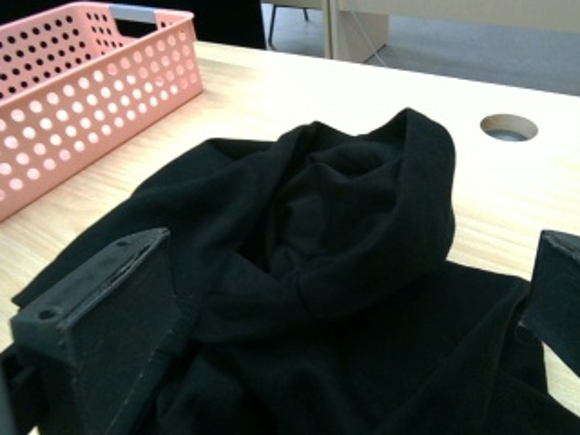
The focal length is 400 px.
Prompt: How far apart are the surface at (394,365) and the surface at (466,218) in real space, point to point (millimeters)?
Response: 169 millimeters

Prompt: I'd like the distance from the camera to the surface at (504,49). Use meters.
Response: 1.986 meters

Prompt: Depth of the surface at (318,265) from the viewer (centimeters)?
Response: 12.4 centimeters

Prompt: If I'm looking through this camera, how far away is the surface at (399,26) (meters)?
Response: 2.368 meters

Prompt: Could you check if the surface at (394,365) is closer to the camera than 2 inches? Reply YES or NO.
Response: NO

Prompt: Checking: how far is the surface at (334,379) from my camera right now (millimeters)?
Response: 123 millimeters

